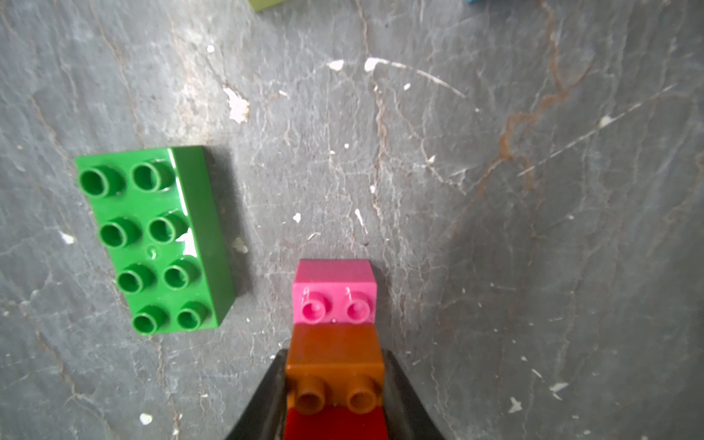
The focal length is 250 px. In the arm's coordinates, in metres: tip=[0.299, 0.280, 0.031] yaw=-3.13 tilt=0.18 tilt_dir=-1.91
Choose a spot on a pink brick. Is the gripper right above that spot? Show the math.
Pink brick: pixel (334, 291)
Spot straight below the gripper: (340, 361)
Offset right in the image ≈ -0.002 m
Offset up in the image ≈ 0.026 m
Image right, in the arm's axes = (cos(yaw), sin(yaw)) = (cos(-3.13), sin(-3.13)) = (-1.000, -0.012)
Image up, in the arm's axes = (-sin(yaw), cos(yaw)) = (0.012, -1.000)
Move = offset right × image right + offset up × image up = -0.002 × (-1.000, -0.012) + 0.026 × (0.012, -1.000) = (0.002, -0.026) m
New position = tip + move = (0.299, 0.280) + (0.002, -0.026) = (0.301, 0.254) m
Length of the move = √(0.002² + (-0.026)²) = 0.026 m
Lined up (within 0.02 m)? 0.026 ≥ 0.02, so no
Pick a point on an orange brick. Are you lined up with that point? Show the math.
Orange brick: pixel (334, 354)
Spot straight below the gripper: (340, 361)
Offset right in the image ≈ -0.003 m
Offset up in the image ≈ 0.012 m
Image right, in the arm's axes = (cos(yaw), sin(yaw)) = (cos(-3.13), sin(-3.13)) = (-1.000, -0.012)
Image up, in the arm's axes = (-sin(yaw), cos(yaw)) = (0.012, -1.000)
Move = offset right × image right + offset up × image up = -0.003 × (-1.000, -0.012) + 0.012 × (0.012, -1.000) = (0.003, -0.012) m
New position = tip + move = (0.299, 0.280) + (0.003, -0.012) = (0.302, 0.268) m
Length of the move = √(0.003² + (-0.012)²) = 0.012 m
Lined up (within 0.02 m)? 0.012 < 0.02, so yes
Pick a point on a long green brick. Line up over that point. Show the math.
Long green brick: pixel (156, 239)
Spot straight below the gripper: (340, 361)
Offset right in the image ≈ -0.060 m
Offset up in the image ≈ 0.047 m
Image right, in the arm's axes = (cos(yaw), sin(yaw)) = (cos(-3.13), sin(-3.13)) = (-1.000, -0.012)
Image up, in the arm's axes = (-sin(yaw), cos(yaw)) = (0.012, -1.000)
Move = offset right × image right + offset up × image up = -0.060 × (-1.000, -0.012) + 0.047 × (0.012, -1.000) = (0.061, -0.046) m
New position = tip + move = (0.299, 0.280) + (0.061, -0.046) = (0.360, 0.234) m
Length of the move = √(0.061² + (-0.046)²) = 0.076 m
Lined up already (within 0.02 m)? 0.076 ≥ 0.02, so no
